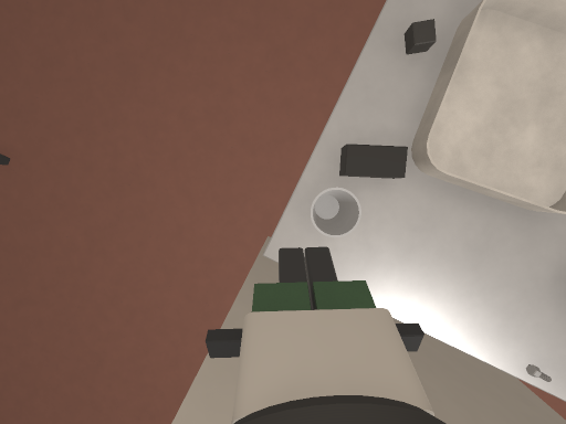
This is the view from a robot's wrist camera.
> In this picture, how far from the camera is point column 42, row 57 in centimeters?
Depth: 119.5 cm.
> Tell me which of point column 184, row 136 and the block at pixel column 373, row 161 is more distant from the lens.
Point column 184, row 136 is the more distant one.
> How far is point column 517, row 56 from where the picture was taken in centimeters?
Roughly 39.9 cm from the viewpoint.
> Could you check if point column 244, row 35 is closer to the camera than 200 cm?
Yes.
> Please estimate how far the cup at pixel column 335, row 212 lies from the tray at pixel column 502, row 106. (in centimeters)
That's roughly 30.2 cm.
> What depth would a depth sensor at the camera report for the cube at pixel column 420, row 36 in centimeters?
The cube at pixel column 420, row 36 sits about 37.6 cm away.
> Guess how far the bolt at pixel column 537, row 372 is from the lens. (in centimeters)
Somewhere near 43.3 cm.
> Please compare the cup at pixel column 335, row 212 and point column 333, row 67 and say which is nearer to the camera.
The cup at pixel column 335, row 212 sits closer.
